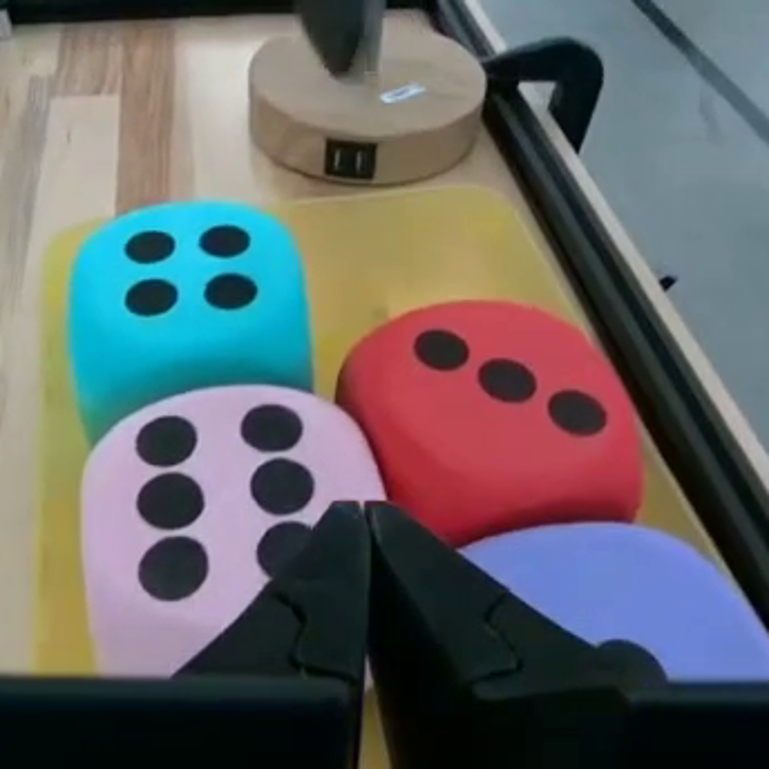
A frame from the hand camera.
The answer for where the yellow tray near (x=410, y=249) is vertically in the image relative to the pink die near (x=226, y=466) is up.
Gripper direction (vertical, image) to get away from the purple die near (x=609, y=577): up.
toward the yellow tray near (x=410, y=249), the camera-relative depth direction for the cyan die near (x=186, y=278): farther
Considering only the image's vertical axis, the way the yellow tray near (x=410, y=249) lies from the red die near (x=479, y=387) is up.
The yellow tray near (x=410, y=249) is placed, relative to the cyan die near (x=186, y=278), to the right in this shot.
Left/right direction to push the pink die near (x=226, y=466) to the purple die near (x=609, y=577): right.
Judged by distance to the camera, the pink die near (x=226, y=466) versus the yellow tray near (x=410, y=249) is closer.
